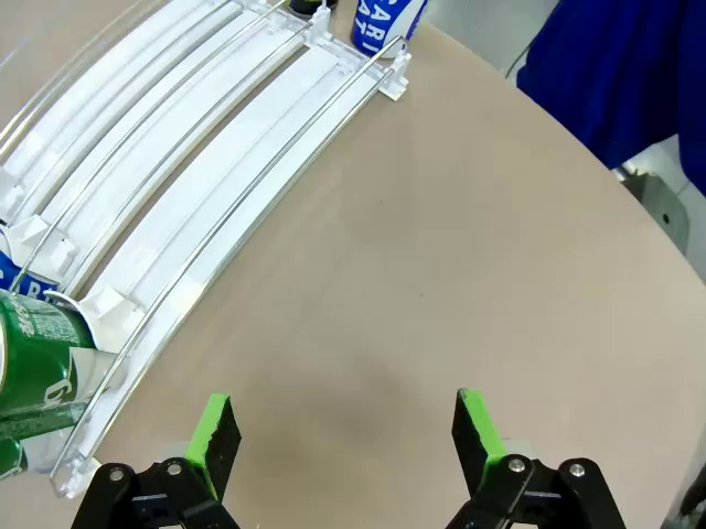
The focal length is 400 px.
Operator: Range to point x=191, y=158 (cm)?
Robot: 25.8 centimeters
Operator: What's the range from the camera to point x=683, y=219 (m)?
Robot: 0.981 meters
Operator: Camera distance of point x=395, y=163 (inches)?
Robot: 11.3 inches
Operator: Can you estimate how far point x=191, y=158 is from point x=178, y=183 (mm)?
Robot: 21 millimeters
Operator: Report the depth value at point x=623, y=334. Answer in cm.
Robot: 29.5 centimeters
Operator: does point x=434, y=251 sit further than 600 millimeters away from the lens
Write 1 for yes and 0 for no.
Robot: 0
